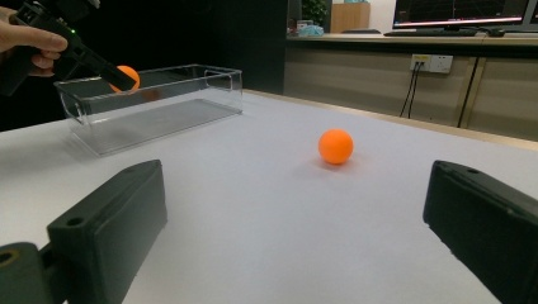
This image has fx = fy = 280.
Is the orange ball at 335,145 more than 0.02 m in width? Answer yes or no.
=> Yes
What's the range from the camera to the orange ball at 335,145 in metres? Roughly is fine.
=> 0.31 m
